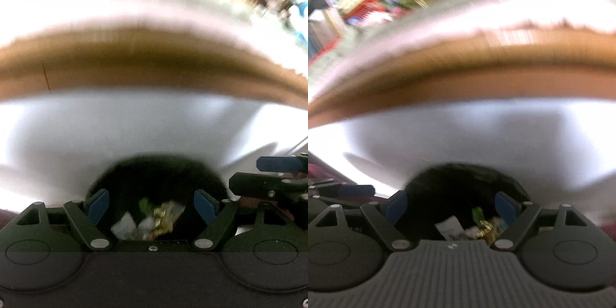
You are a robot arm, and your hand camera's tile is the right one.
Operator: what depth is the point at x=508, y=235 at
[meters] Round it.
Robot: 0.06 meters
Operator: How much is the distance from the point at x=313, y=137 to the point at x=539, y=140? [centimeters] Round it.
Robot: 57 centimeters
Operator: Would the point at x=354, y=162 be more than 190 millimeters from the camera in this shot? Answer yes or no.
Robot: yes
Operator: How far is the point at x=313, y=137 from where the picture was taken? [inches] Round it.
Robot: 15 inches
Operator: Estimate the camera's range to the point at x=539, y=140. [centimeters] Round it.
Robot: 22 centimeters
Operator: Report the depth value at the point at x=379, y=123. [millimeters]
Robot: 265 millimeters
